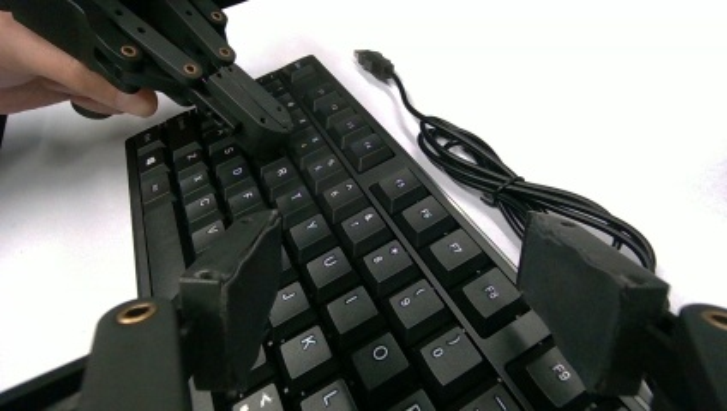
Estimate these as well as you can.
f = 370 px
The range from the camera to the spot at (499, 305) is 11.4 centimetres.
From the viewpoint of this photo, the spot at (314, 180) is 16.5 centimetres away.
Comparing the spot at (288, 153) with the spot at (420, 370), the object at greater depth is the spot at (288, 153).
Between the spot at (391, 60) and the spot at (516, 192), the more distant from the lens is the spot at (391, 60).
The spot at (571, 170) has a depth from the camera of 17.1 centimetres.
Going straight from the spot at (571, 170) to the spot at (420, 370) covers 11.9 centimetres.
